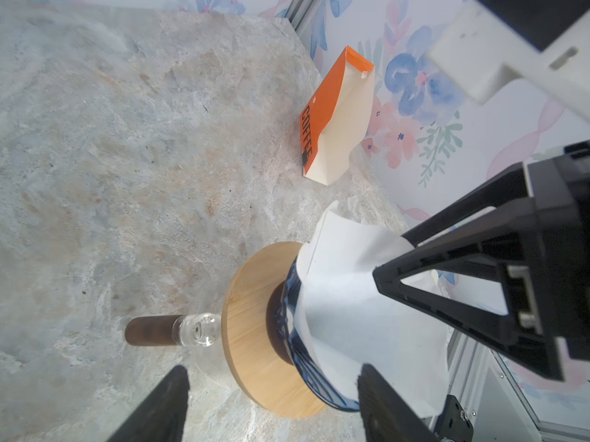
Input: How much do I need to move up or down, in my own frame, to center the gripper on the orange filter box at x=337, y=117 (meters)?
Output: up 0.062
Input: How much reach is still needed along the approach axis to get level with the orange filter box (meters)? Number only.
Output: 0.330
Input: Checking: how far is the round wooden collar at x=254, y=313 from my camera right now (meters)? Number only.
Output: 0.181
